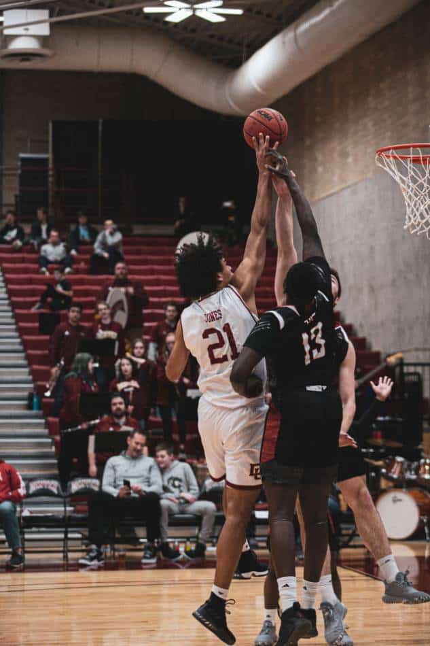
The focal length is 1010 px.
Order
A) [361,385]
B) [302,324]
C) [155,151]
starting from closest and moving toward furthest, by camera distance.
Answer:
[302,324]
[361,385]
[155,151]

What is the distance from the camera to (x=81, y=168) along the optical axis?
21578 millimetres

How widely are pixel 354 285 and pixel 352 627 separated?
10348mm

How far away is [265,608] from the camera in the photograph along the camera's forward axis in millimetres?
5199

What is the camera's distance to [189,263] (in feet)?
16.4

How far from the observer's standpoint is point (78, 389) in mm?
12047

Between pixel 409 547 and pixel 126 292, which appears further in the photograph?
pixel 126 292

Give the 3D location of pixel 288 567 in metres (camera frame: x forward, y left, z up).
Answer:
(4.54, -0.33, -1.10)

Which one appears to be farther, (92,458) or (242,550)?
(92,458)

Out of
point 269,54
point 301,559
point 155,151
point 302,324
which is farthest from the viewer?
point 155,151

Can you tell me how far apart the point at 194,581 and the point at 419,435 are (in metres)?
4.81

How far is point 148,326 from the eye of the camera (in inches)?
601

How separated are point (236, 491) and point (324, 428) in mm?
560

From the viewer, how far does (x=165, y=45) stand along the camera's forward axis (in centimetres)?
1828

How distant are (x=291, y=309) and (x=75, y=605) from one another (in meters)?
3.44

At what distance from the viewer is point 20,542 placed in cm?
987

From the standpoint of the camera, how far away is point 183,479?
10.8 metres

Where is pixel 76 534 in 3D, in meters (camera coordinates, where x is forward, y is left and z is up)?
(11.24, 1.54, -2.35)

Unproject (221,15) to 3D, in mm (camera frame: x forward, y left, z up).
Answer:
(16328, -99, 4964)

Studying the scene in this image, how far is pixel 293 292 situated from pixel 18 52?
1299 centimetres

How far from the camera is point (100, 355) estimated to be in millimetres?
13383

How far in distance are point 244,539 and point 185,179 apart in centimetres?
1733

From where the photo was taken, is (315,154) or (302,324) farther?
(315,154)
